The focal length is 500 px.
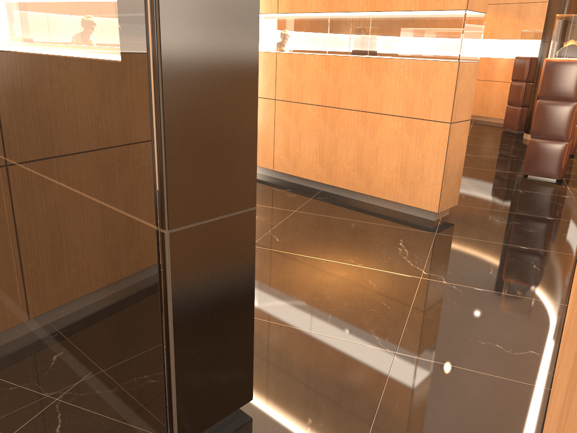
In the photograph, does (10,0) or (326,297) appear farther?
(326,297)

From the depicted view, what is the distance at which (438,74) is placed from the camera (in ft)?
14.3

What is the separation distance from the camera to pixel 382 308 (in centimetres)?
310

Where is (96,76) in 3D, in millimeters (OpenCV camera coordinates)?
(-503, -366, 1311)

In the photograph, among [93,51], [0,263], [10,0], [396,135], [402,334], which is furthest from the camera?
[396,135]

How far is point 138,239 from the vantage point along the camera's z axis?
1553mm

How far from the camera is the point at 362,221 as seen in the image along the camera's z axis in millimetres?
4644

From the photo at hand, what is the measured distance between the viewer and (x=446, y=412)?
222 centimetres

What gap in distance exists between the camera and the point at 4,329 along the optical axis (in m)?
1.23

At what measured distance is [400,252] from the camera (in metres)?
3.98

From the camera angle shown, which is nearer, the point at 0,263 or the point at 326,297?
the point at 0,263

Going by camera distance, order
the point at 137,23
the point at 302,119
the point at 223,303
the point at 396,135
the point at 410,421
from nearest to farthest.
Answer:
the point at 137,23 → the point at 223,303 → the point at 410,421 → the point at 396,135 → the point at 302,119

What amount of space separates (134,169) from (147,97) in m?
0.22

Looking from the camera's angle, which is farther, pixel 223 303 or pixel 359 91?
pixel 359 91

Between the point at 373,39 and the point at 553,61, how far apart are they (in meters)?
2.78

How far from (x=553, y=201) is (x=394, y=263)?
2826 millimetres

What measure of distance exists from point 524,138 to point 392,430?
8919 mm

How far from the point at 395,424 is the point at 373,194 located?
3.18m

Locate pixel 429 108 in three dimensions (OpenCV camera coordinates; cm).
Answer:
(127, -97, 448)

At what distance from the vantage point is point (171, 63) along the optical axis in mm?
1474

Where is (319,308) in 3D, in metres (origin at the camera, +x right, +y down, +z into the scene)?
(0.19, 0.56, 3.08)

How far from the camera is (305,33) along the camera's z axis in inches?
207

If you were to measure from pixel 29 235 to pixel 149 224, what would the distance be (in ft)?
1.29
